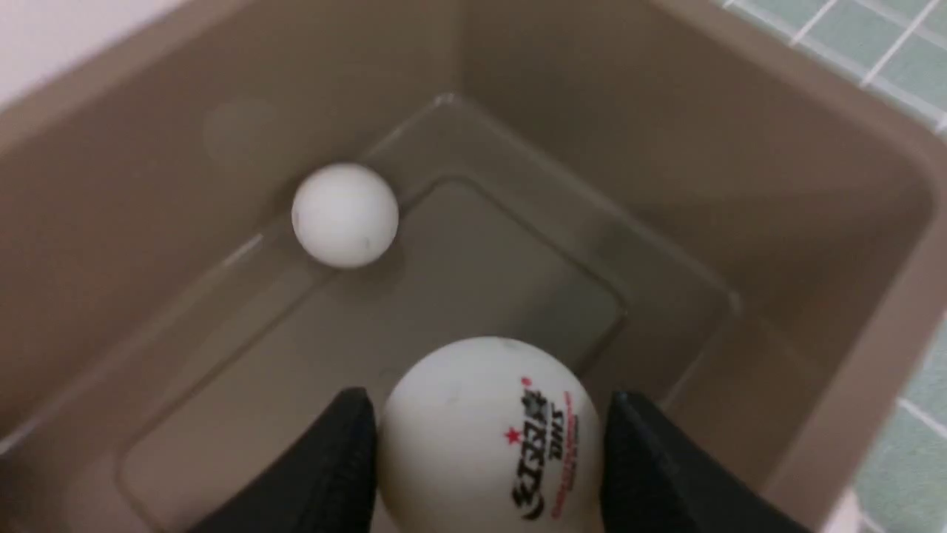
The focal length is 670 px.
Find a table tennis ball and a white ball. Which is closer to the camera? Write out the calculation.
Table tennis ball: at (488, 430), depth ≈ 10.3 cm
White ball: at (343, 202), depth ≈ 26.1 cm
Compare the depths: 10.3 < 26.1
Closer to the camera: table tennis ball
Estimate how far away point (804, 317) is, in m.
0.219
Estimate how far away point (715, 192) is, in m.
0.257
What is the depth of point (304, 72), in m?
0.245
